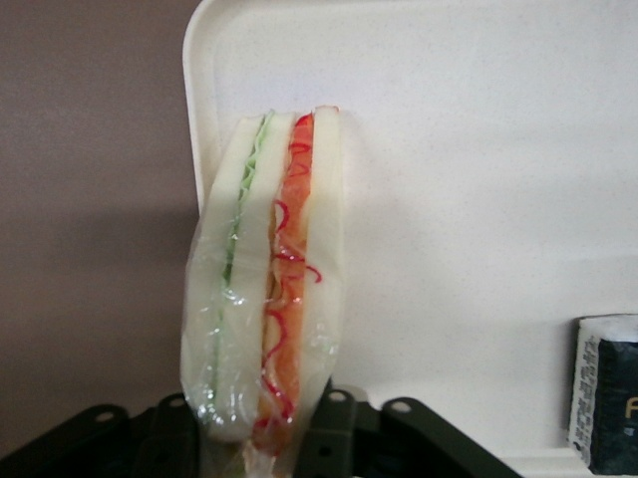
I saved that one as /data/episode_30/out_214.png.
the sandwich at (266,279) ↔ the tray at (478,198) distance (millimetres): 120
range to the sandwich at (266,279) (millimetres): 123
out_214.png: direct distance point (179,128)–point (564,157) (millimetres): 187
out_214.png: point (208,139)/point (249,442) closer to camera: point (249,442)
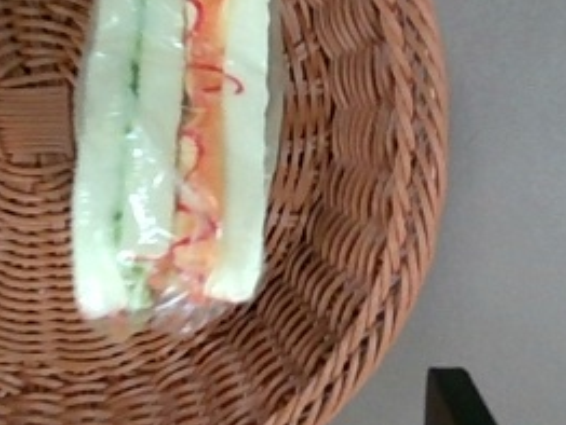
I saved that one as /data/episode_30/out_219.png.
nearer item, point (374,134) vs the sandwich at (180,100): sandwich at (180,100)
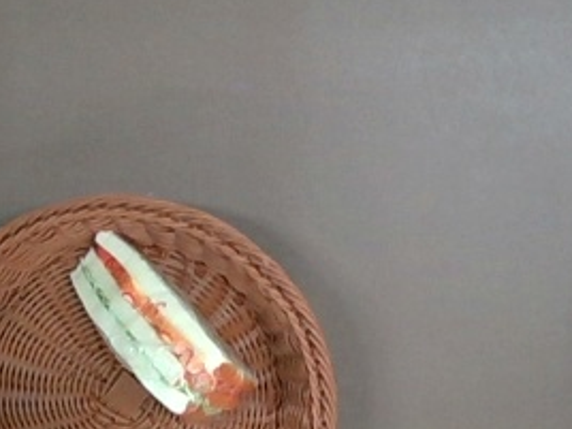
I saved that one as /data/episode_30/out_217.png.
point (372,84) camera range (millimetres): 594
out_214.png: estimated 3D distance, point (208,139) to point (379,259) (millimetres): 103
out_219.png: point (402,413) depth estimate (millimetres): 360
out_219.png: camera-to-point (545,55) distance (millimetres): 308
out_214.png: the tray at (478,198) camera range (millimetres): 189
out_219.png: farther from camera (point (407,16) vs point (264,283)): point (264,283)
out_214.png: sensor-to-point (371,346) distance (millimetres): 208
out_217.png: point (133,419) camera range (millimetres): 593
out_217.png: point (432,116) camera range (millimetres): 597
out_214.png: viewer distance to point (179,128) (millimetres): 190
